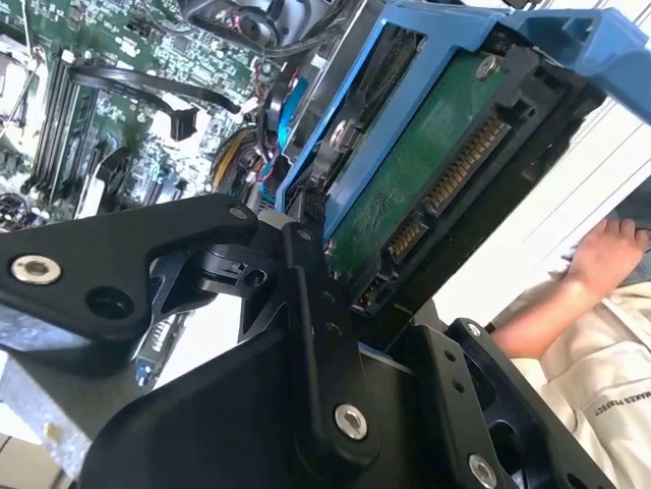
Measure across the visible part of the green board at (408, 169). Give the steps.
Real size ≈ 6.4 cm
Endpoints: (338, 272), (474, 74)
Apparent size = √((474 − 338)² + (272 − 74)²) = 240 px
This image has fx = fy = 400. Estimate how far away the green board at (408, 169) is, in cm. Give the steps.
Depth = focal length × real size ÷ apparent size = 400 × 6.4 ÷ 240 = 10.7 cm
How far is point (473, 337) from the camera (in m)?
0.113
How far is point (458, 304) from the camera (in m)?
0.526
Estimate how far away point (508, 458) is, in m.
0.093
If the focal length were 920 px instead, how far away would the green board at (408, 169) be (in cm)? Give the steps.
Depth = focal length × real size ÷ apparent size = 920 × 6.4 ÷ 240 = 24.5 cm
